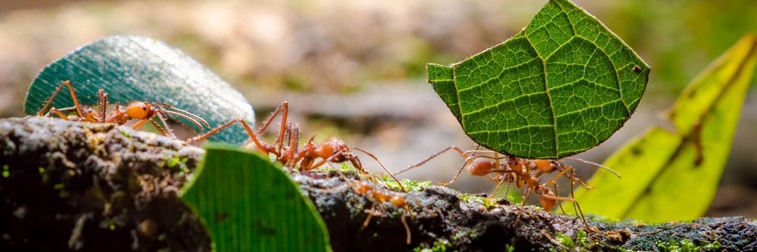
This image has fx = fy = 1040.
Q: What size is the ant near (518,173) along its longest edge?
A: 0.7 inches.
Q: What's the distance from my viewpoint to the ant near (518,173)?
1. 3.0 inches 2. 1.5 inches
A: 1.
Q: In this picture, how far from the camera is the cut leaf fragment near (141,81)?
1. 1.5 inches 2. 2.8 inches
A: 2.
